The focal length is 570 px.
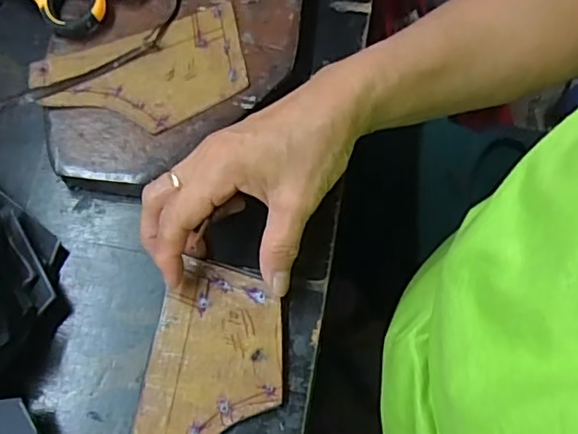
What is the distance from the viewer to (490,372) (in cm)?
28.4

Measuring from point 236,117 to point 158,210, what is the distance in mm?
90

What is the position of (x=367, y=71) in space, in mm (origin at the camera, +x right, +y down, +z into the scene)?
(43, -80, 331)

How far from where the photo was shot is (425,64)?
343 millimetres

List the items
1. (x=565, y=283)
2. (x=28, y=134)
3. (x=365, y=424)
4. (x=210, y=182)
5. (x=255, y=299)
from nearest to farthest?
1. (x=565, y=283)
2. (x=210, y=182)
3. (x=255, y=299)
4. (x=28, y=134)
5. (x=365, y=424)

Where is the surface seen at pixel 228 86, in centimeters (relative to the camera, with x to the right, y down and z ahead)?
(-4.2, -8.8, 39.4)

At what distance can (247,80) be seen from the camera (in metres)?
0.394

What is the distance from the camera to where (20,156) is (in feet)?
1.294

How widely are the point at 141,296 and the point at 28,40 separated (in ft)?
0.757

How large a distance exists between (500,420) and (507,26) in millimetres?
221

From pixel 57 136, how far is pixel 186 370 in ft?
0.596

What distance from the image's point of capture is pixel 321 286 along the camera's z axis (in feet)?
1.173

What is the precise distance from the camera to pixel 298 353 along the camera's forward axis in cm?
34.0

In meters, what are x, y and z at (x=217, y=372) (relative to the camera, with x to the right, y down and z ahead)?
(-0.043, 0.093, 0.330)

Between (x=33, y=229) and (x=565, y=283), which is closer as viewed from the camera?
(x=565, y=283)

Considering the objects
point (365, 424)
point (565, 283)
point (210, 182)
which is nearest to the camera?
point (565, 283)

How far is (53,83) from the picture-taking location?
0.386 metres

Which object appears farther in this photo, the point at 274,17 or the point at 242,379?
the point at 274,17

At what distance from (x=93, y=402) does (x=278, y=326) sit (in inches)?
4.76

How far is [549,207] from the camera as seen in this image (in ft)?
0.871

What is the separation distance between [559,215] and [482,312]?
2.55 inches

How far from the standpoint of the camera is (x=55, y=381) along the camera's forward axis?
0.331 metres
